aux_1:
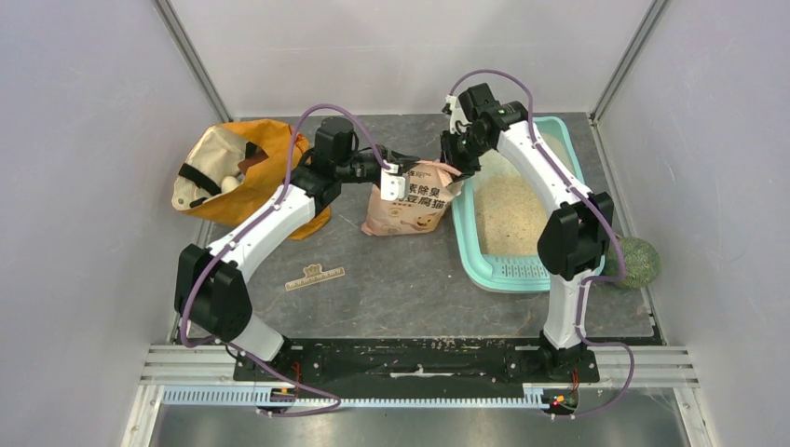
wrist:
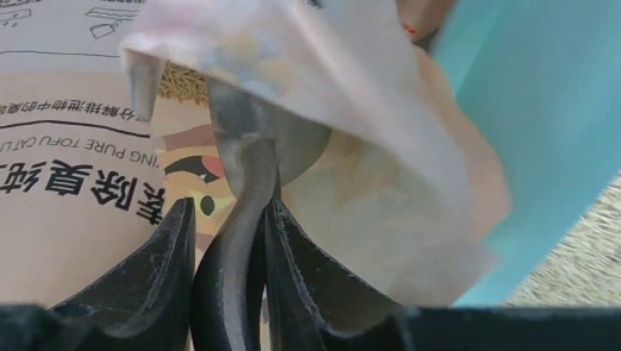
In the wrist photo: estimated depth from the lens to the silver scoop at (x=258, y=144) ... 0.155 m
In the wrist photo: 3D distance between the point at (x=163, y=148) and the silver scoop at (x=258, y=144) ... 0.032 m
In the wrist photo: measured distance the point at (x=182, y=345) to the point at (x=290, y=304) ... 0.035 m
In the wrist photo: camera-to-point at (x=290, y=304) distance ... 0.085 m
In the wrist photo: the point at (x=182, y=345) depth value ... 0.106 m
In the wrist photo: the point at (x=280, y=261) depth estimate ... 0.101 m
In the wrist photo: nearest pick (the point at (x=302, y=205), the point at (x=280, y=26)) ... The point at (x=280, y=26)
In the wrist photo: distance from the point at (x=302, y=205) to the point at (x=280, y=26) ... 0.063 m
